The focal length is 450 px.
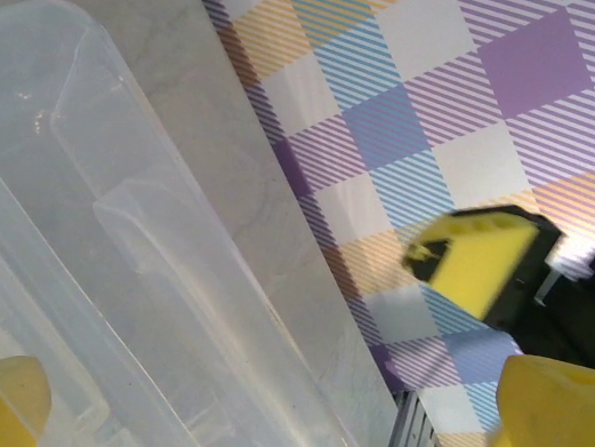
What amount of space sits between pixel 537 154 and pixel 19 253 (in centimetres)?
52.8

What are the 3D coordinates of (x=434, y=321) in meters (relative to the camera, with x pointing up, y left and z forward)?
(-0.141, -0.197, 0.664)

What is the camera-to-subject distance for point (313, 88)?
1.964 feet

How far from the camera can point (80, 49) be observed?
1.186ft

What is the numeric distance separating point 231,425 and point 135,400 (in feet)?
0.34

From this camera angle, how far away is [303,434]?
46.6cm

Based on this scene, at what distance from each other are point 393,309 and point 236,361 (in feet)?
1.09

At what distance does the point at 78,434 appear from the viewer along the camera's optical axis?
10.94 inches

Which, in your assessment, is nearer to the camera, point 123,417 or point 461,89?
point 123,417

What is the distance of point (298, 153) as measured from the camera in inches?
25.32

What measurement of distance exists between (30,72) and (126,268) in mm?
165

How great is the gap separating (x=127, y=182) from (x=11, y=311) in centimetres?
14.1

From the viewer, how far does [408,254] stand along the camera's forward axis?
0.717 feet

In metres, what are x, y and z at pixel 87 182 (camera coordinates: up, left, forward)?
(0.032, 0.165, 0.340)

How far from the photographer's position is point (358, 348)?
2.004ft

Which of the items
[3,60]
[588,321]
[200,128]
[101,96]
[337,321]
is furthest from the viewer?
[337,321]

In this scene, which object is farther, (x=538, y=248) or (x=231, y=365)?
(x=231, y=365)

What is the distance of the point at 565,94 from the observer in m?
0.49

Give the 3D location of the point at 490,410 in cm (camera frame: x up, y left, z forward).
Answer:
(-27.7, -28.5, 68.6)

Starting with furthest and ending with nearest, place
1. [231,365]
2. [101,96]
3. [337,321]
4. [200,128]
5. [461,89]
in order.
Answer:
1. [337,321]
2. [461,89]
3. [200,128]
4. [231,365]
5. [101,96]

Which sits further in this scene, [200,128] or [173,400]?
[200,128]

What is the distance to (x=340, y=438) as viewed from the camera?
0.52 metres

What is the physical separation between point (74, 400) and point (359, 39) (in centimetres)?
48.8
